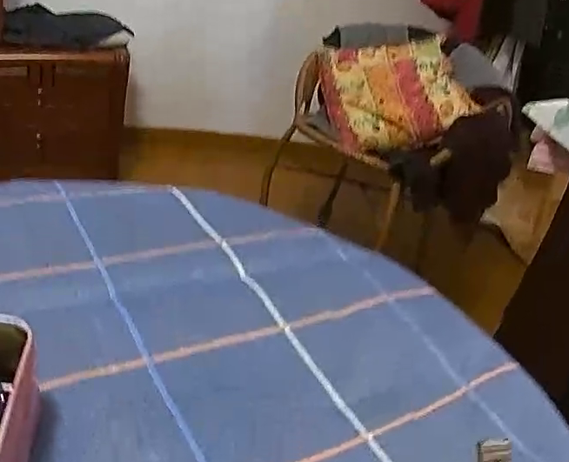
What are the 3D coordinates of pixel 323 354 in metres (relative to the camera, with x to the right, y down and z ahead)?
(0.024, 0.073, 0.316)

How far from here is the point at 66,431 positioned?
218mm

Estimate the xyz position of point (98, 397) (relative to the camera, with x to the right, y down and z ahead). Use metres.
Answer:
(-0.090, 0.080, 0.242)

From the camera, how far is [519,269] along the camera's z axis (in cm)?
209.8

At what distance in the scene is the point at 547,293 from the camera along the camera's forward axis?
122.1cm

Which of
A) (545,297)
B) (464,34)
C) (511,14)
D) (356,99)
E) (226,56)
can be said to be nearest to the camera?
(545,297)

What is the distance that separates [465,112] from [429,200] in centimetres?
27.4

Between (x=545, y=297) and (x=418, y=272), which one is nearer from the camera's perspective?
(x=545, y=297)

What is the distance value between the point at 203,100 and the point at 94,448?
2015 millimetres

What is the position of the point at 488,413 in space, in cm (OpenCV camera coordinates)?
(13.2, 10.5, 30.5)

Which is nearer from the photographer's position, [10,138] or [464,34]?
[10,138]

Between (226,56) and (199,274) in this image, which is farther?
(226,56)

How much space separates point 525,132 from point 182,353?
136.2cm

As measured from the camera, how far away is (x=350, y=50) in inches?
61.56

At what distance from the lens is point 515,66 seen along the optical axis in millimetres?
1726

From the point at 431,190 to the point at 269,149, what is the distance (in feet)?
3.659

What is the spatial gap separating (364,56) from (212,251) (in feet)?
4.305

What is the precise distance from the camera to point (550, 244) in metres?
1.218

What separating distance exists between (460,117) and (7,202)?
121.5cm

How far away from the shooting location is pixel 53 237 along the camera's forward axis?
340 millimetres

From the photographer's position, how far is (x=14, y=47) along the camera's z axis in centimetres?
145.1

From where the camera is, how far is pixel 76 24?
1.595 m

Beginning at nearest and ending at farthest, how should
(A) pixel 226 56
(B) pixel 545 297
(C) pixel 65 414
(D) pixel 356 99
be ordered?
(C) pixel 65 414
(B) pixel 545 297
(D) pixel 356 99
(A) pixel 226 56
